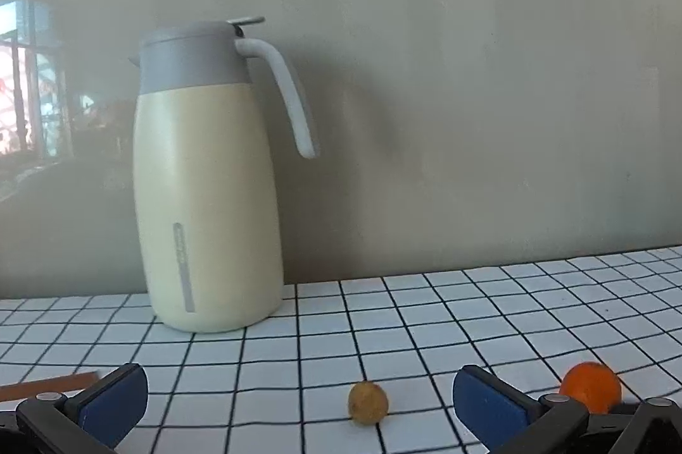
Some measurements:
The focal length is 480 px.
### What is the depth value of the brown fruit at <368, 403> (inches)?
11.2 in

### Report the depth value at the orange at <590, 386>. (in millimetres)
252 mm

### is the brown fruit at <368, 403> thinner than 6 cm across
yes

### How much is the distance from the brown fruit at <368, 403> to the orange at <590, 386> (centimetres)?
14.5 cm

